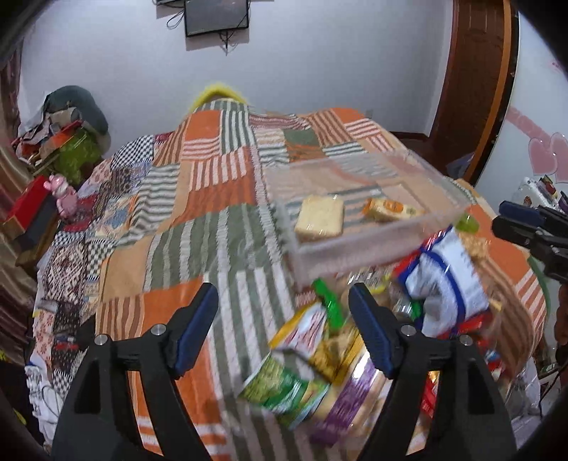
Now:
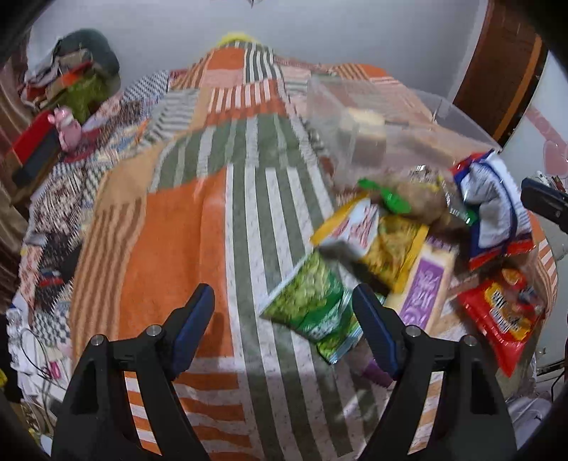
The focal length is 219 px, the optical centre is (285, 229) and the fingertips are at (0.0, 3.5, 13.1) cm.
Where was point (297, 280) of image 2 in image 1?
[259, 376]
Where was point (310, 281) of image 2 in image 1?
[268, 378]
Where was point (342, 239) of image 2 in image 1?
[290, 347]
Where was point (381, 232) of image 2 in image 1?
[324, 338]
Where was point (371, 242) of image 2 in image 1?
[317, 344]
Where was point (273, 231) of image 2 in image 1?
[244, 332]
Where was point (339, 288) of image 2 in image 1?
[290, 381]
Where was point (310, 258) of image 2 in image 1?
[268, 359]
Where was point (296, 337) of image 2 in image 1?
[264, 412]
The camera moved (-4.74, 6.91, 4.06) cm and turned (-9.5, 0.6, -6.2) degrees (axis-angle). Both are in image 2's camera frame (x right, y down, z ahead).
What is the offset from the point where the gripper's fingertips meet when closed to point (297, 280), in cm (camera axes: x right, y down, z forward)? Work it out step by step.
In image 1: (259, 376)
Lens distortion: too large to triangulate
Estimated depth: about 14.6 cm
Right of the camera = (x - centre x) * depth / focal length = (297 - 285) * 14.6 / 219 = 0.8 cm
Down from the camera = (y - centre y) * depth / focal length = (280 - 229) * 14.6 / 219 = 3.4 cm
From the fingertips = (right, down, depth) - fingertips = (0.8, 3.4, 14.6) - (0.0, 3.5, 13.1) = (0.8, -0.1, 1.5) cm
Between the fingers? maybe
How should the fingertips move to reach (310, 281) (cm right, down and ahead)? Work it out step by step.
In image 1: (268, 378)
Lens distortion: too large to triangulate
Estimated depth: about 14.5 cm
Right of the camera: about 1.8 cm
Down from the camera: about 3.6 cm
From the fingertips = (right, down, depth) - fingertips = (1.8, 3.6, 14.5) - (0.0, 3.5, 13.1) = (1.8, 0.1, 1.4) cm
Between the fingers? maybe
